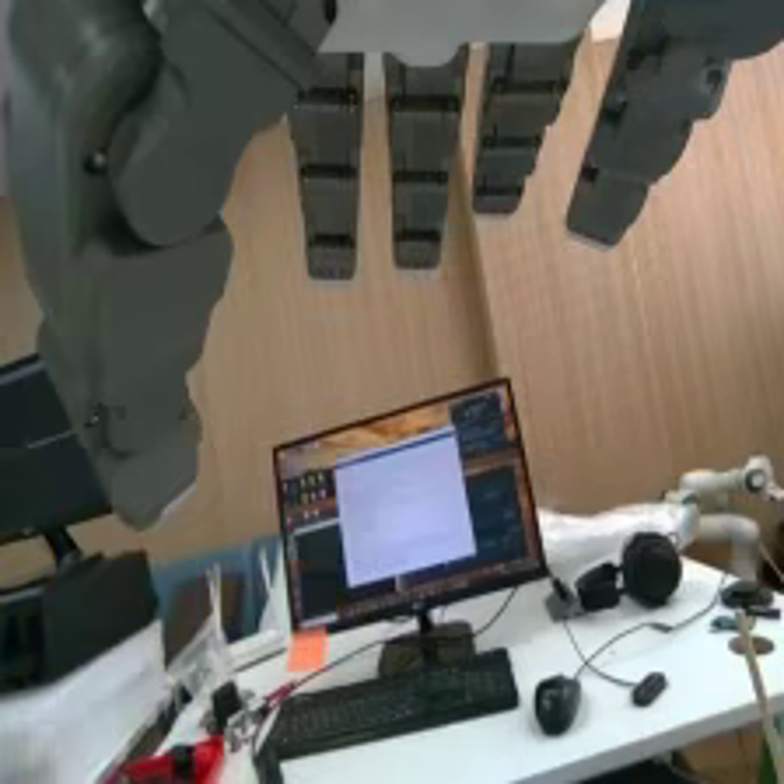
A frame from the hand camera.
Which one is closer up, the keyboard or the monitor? the keyboard
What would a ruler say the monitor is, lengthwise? approx. 52 centimetres
